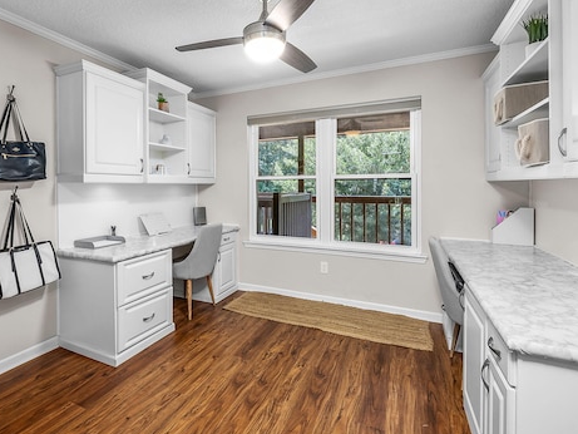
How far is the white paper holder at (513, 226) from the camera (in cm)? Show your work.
Edges: (491, 230), (535, 230)
Real size ≈ 33.2 cm
Apparent size = 535 - 491 = 44 px
Focal length ≈ 340 px
Depth = focal length × real size / apparent size = 340 × 33.2 / 44 = 256.5 cm
